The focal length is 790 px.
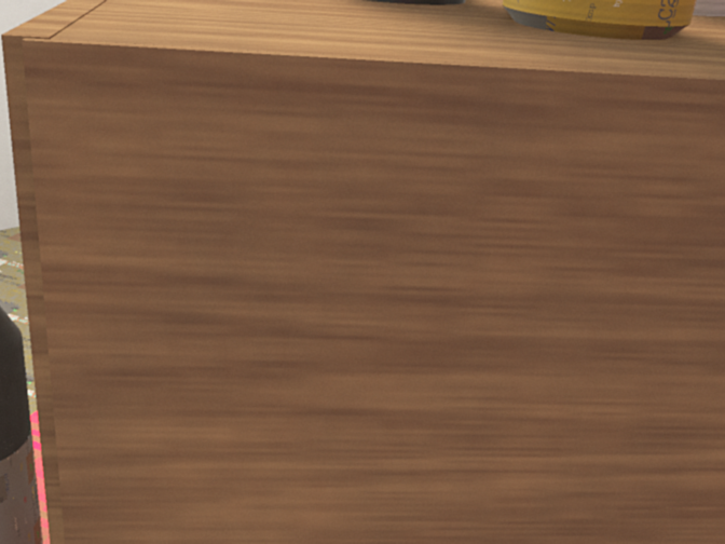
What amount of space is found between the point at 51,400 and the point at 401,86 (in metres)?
0.151

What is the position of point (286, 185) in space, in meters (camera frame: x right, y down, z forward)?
(-0.022, -0.025, 0.230)

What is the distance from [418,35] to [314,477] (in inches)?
6.21

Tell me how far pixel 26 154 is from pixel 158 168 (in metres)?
0.038

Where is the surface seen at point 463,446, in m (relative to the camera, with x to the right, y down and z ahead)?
(0.035, 0.061, 0.279)

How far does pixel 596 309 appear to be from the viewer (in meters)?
0.262

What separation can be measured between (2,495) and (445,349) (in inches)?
17.11

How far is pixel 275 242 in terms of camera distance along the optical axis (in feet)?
0.779

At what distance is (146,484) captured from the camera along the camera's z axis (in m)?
0.269

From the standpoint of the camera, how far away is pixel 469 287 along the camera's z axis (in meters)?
0.252

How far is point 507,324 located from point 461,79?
0.082 m

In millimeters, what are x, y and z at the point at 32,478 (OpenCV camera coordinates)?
(-252, 158, 588)

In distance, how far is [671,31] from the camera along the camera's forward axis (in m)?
0.308

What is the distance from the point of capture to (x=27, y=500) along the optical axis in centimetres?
58.3

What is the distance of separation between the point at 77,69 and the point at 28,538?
499 mm

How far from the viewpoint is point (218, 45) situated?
8.64 inches

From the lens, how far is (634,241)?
253 mm

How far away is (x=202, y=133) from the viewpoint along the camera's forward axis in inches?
8.68
